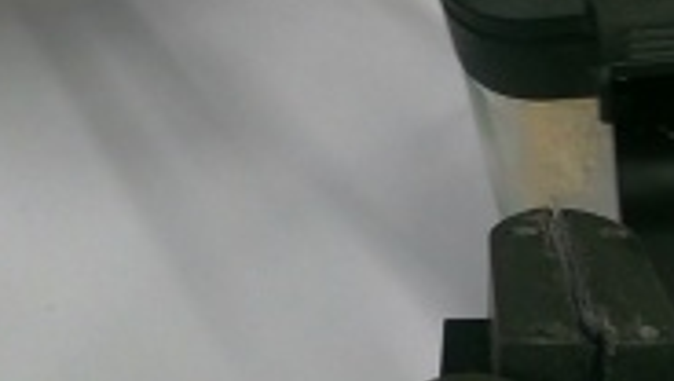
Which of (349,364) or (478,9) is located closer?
(478,9)

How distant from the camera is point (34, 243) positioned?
247 mm

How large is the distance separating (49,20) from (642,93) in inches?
9.73

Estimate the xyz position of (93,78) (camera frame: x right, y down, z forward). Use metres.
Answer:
(-0.077, -0.036, 0.282)

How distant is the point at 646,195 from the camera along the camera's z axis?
0.322ft

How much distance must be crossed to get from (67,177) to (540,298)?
8.17 inches

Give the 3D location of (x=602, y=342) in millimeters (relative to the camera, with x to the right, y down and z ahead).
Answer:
(24, 14, 69)

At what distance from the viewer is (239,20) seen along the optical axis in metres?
0.276

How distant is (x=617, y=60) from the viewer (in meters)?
0.108

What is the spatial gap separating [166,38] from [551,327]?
23.1 centimetres

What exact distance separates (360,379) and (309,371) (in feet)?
0.043

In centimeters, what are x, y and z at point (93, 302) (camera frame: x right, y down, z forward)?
(-6.3, 3.0, 22.8)

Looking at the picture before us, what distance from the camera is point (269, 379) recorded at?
0.646 feet

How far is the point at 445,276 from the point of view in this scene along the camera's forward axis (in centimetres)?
19.6

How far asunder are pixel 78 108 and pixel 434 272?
138mm

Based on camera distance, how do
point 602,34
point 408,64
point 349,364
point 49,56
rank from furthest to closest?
1. point 49,56
2. point 408,64
3. point 349,364
4. point 602,34

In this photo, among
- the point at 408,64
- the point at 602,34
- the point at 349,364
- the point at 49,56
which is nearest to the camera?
the point at 602,34

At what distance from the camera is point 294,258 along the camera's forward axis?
0.704 feet

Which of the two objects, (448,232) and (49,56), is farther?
(49,56)

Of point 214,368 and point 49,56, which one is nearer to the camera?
point 214,368

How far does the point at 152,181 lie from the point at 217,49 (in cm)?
5.1

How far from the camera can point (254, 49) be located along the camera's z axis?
26.5 cm

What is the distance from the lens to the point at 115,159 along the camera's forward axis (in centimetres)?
25.6
